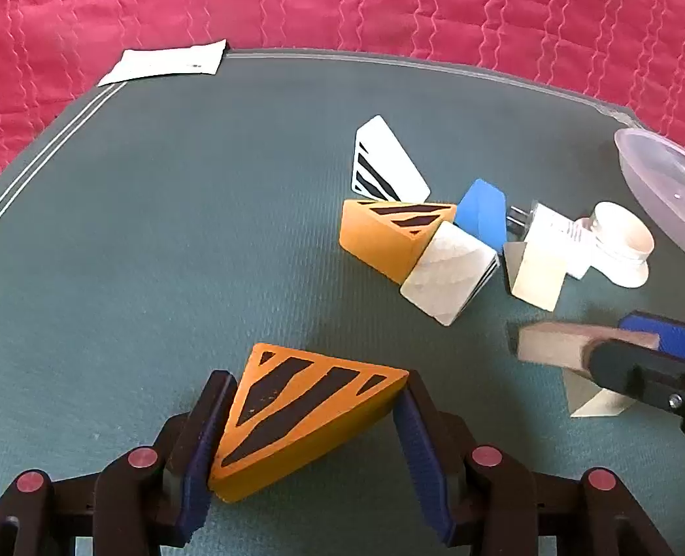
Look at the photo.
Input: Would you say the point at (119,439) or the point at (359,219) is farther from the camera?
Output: the point at (359,219)
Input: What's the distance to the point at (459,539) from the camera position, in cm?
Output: 6.6 cm
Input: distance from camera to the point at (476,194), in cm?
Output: 20.6 cm
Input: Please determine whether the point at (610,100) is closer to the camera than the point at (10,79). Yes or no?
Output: no
